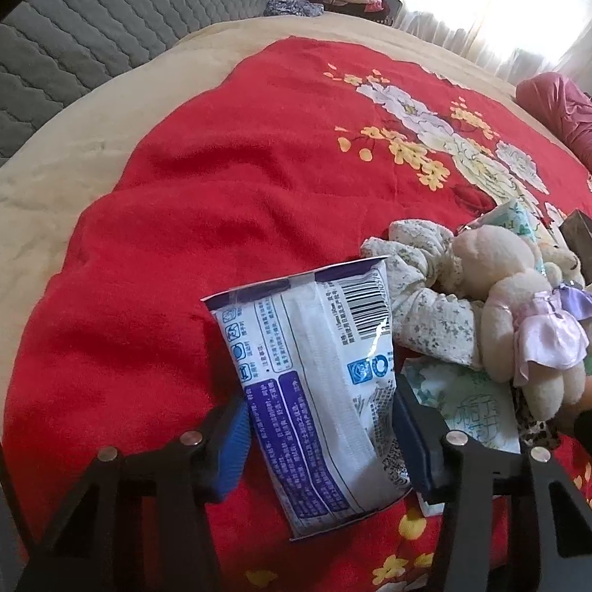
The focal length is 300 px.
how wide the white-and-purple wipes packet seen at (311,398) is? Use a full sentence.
The real-world width of the white-and-purple wipes packet seen at (311,398) is close to 5.2 centimeters.
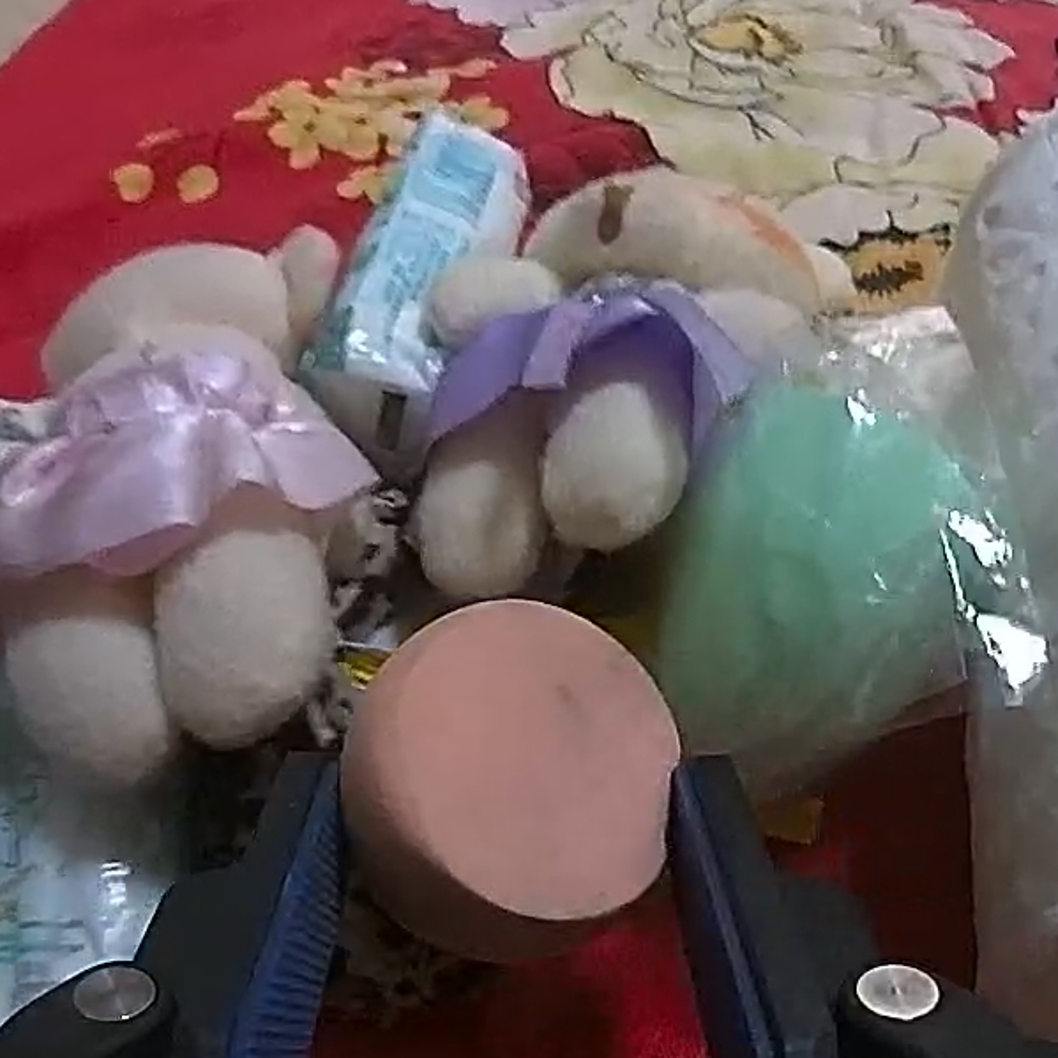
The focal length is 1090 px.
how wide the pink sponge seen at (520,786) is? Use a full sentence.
The real-world width of the pink sponge seen at (520,786) is close to 3.6 centimeters.
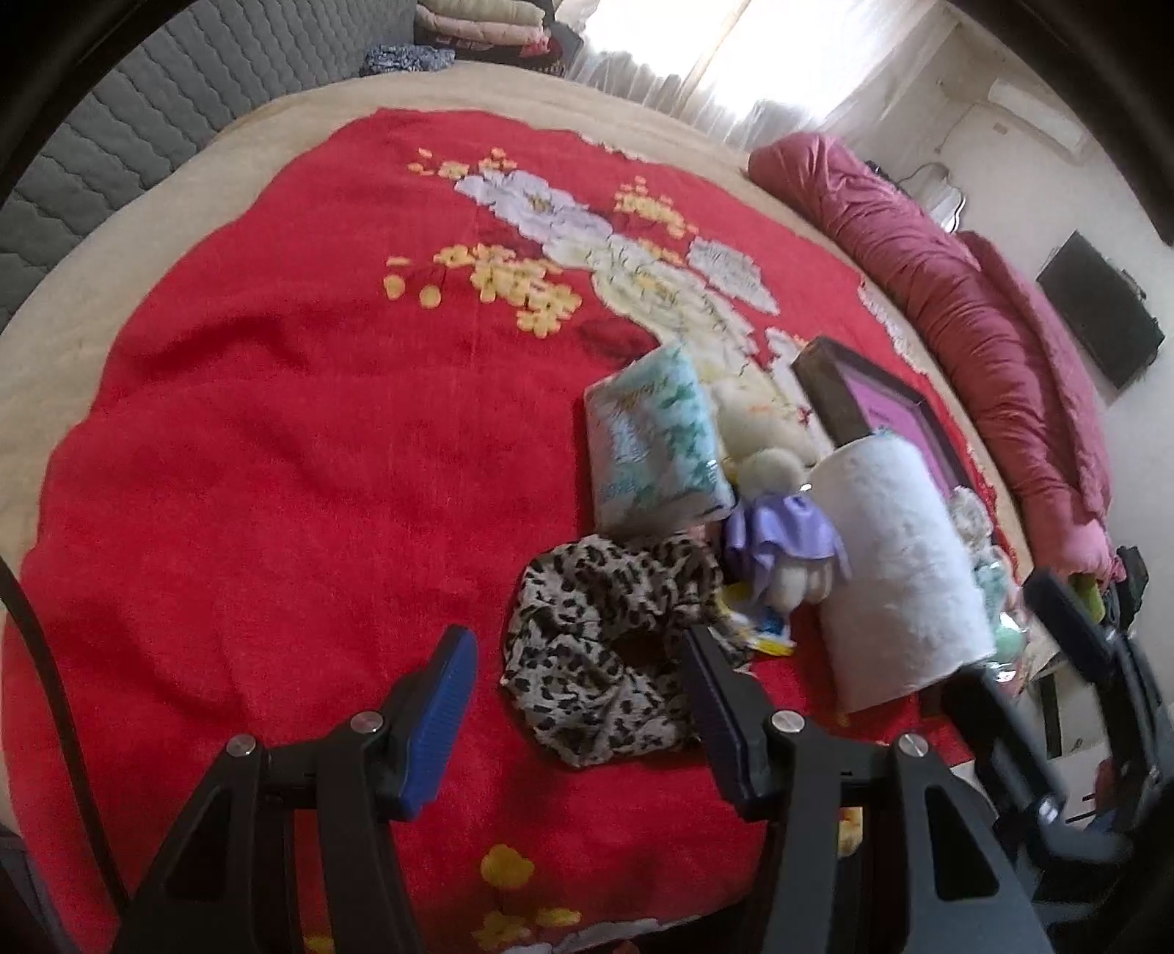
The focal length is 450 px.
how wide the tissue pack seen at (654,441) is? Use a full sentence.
The real-world width of the tissue pack seen at (654,441) is close to 5.3 centimeters.
